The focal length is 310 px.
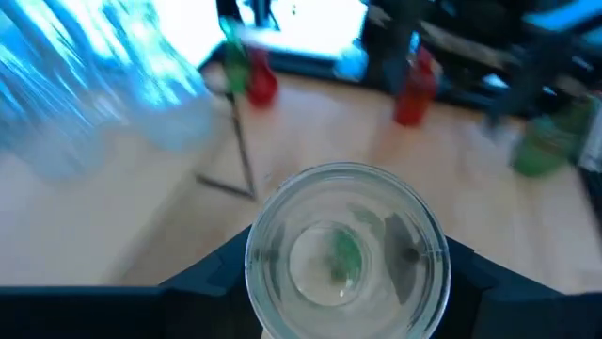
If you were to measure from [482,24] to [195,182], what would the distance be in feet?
1.314

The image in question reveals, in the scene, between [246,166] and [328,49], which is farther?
[328,49]

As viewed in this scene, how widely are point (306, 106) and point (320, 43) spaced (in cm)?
22.3

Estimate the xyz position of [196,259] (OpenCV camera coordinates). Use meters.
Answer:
(-0.135, 0.109, 0.381)

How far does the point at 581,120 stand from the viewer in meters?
0.406

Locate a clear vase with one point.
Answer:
(347, 249)

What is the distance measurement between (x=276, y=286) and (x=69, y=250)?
43.0 cm

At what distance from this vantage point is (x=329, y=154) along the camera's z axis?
19.75 inches

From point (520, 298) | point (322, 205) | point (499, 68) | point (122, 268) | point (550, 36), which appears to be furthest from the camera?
point (122, 268)

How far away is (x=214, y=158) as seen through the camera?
19.40 inches

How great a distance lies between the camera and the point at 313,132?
1.757 feet

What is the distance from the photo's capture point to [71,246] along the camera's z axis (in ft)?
1.276

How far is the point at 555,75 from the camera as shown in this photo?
20.9 cm

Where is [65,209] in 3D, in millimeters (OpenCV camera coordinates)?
(-336, 52, 425)

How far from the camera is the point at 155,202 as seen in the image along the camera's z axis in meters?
0.436

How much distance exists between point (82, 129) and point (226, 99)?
0.842 ft

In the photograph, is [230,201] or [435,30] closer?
[435,30]

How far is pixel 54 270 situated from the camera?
0.368 m
